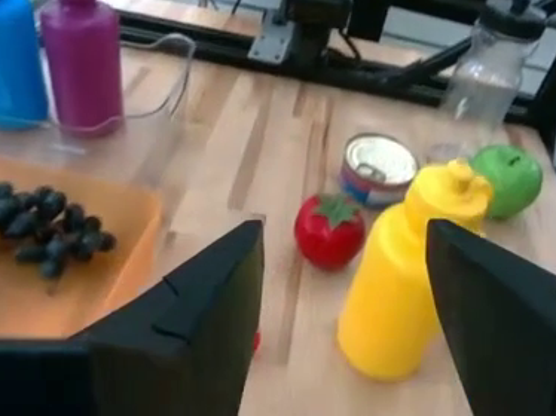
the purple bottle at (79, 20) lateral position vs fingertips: Left 23cm.
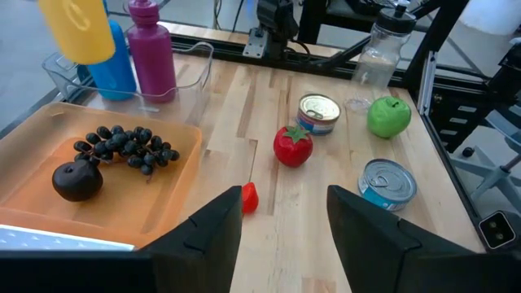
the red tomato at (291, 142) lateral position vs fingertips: Right 4cm.
